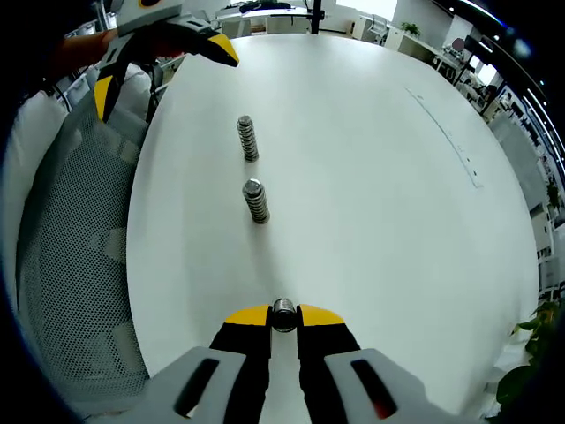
[request] For this image, determine the depth of the spot at (x=394, y=337). Use millimeters. Digits only.
[reply] 138
[request] Let me know the depth of the spot at (x=420, y=287). Use millimeters. Digits only.
[reply] 156
[request] Which has the larger distance to the camera, the spot at (x=167, y=94) or the spot at (x=422, y=279)?
[reply] spot at (x=167, y=94)
[request] camera to the spot at (x=221, y=272) distance pls
Use millimeters. Digits only.
[reply] 161
[request] From where this photo was taken, how far away is the spot at (x=185, y=195) (millimeters)? Digits only.
[reply] 187
